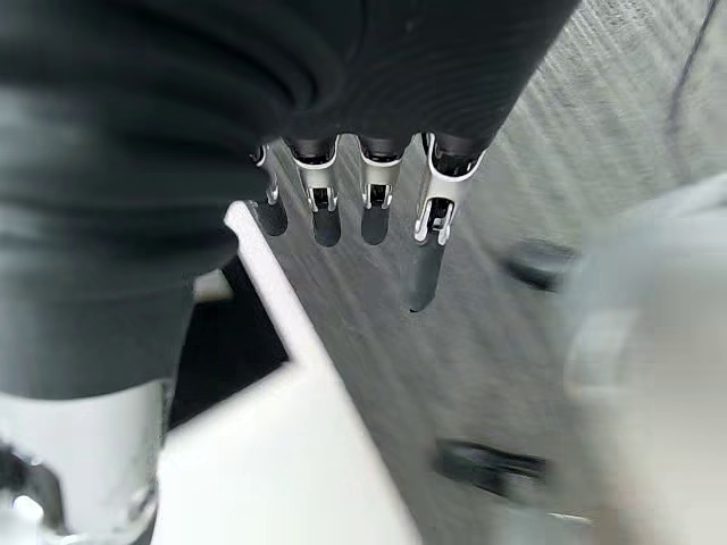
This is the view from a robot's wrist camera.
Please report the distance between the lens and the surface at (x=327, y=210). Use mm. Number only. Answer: 168
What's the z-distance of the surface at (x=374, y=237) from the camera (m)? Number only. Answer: 0.196
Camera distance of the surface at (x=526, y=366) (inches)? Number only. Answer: 23.5
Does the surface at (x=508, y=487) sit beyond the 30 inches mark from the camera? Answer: nope
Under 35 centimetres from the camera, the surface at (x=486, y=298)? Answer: nope
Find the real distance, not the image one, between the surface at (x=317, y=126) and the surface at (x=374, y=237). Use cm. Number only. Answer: 12.3
